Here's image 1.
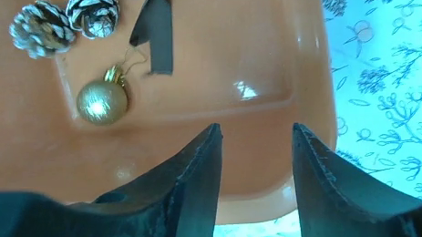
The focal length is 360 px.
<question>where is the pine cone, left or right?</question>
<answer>left</answer>
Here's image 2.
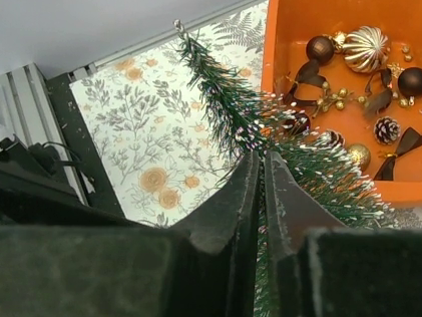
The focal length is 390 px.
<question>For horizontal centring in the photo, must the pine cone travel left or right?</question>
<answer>left</answer>
